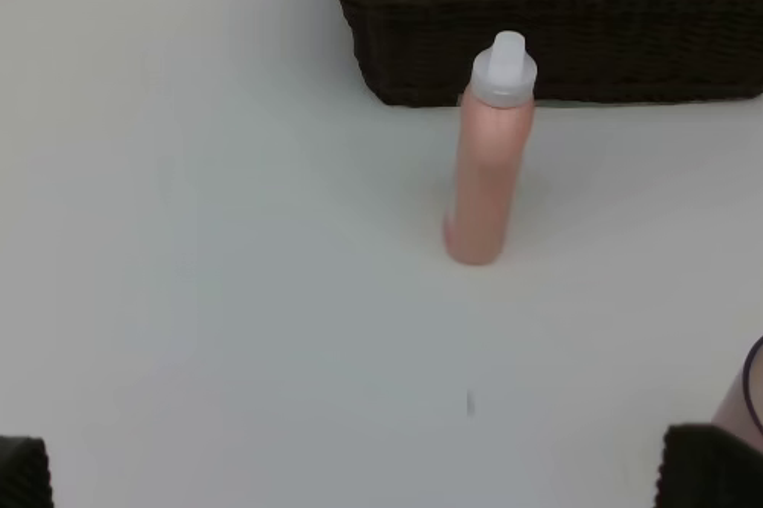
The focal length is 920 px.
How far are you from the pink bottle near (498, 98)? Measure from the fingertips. The gap from the gripper tips to the pink bottle near (498, 98) is around 0.291 m.
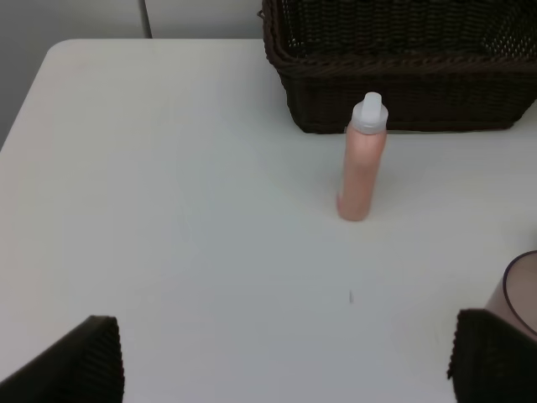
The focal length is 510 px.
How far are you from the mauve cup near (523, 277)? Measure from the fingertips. The gap from the gripper tips to the mauve cup near (523, 277) is around 0.252 m.
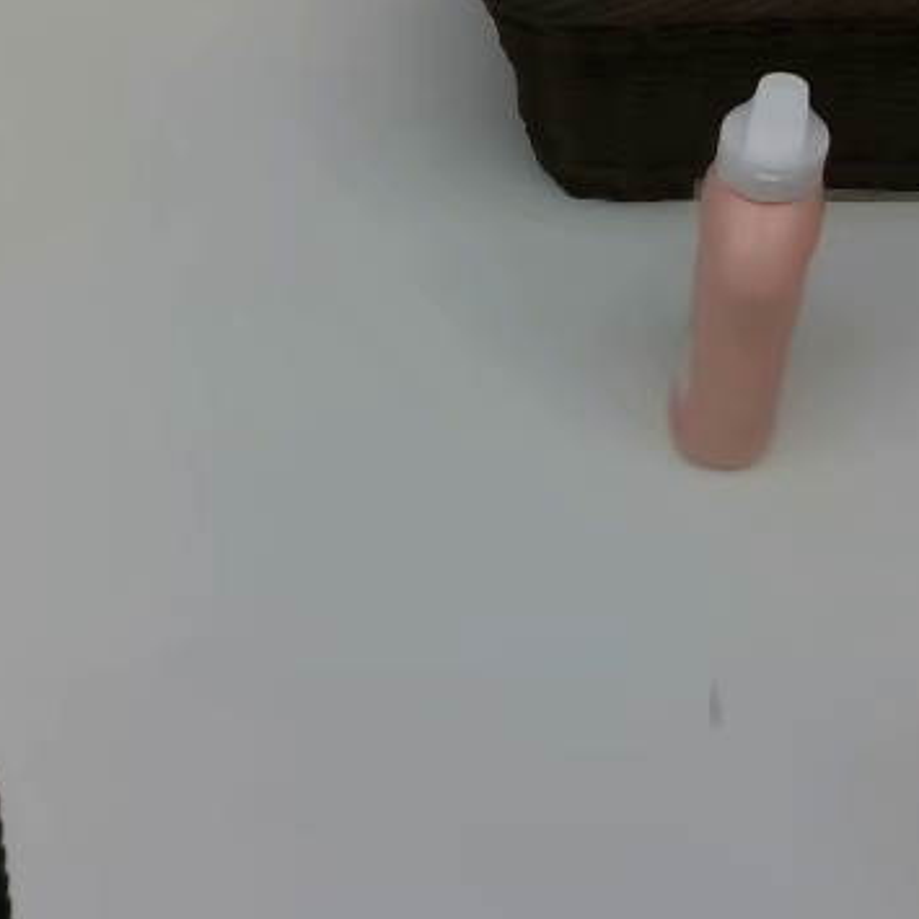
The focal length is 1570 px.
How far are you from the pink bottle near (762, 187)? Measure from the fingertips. The gap from the gripper tips to the pink bottle near (762, 187) is around 0.291 m.
